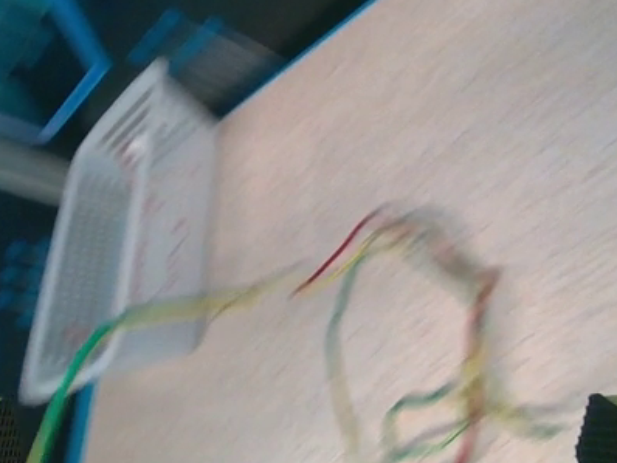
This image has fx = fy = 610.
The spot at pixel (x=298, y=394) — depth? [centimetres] 47.9cm.
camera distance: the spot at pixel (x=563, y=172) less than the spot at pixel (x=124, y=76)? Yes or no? Yes.
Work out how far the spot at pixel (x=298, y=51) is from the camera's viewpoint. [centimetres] 65.8cm.
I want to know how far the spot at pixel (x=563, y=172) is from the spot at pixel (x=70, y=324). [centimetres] 61.0cm.
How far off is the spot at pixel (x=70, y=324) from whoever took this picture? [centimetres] 74.5cm.
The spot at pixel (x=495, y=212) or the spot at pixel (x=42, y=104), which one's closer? The spot at pixel (x=495, y=212).
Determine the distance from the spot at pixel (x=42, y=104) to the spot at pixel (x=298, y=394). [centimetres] 52.8cm.
